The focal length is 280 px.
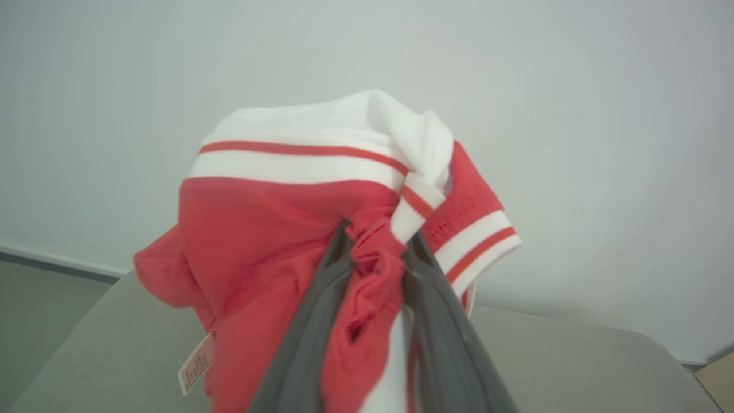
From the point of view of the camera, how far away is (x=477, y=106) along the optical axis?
18.05 inches

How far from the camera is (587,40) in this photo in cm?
41.8

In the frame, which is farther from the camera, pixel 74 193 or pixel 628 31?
pixel 74 193

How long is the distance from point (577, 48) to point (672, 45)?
0.181 m

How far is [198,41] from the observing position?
38.0 centimetres

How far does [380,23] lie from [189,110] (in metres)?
0.315

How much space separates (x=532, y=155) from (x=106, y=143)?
2.419 feet

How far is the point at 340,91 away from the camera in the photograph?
0.430 meters

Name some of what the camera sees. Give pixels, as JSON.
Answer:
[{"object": "garment", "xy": [286, 230]}]

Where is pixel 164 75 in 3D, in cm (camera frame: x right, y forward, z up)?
(-29.9, 39.7, 20.9)

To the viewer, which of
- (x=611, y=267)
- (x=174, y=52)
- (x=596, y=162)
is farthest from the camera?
(x=611, y=267)

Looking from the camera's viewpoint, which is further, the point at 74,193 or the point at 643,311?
the point at 643,311

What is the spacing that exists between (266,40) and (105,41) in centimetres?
22.5

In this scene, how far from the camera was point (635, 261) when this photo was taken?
0.701 meters

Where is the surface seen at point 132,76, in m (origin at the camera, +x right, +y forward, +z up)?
(-0.345, 0.393, 0.207)

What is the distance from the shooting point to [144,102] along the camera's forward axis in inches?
16.24

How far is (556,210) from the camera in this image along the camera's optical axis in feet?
1.938

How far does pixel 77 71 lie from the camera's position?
14.99 inches
